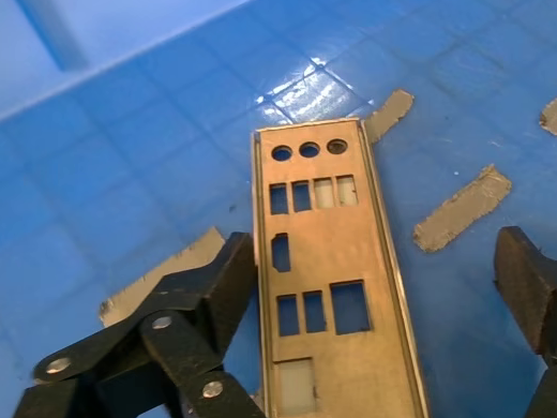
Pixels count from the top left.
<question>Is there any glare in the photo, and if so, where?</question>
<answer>Yes, there is bright glare on the blue surface near the top of the photo.</answer>
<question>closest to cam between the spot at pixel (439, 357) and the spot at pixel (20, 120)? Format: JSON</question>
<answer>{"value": "spot at pixel (439, 357)"}</answer>
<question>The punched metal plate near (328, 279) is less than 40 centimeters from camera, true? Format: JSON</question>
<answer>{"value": true}</answer>
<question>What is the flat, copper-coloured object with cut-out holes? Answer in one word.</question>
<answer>Plate</answer>
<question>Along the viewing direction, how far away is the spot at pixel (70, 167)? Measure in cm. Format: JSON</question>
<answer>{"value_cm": 22.0}</answer>
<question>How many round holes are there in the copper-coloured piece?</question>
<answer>Three round holes</answer>
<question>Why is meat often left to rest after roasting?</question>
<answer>To help it keep its juices</answer>
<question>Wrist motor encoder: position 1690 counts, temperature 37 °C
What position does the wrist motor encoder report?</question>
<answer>1690 counts</answer>
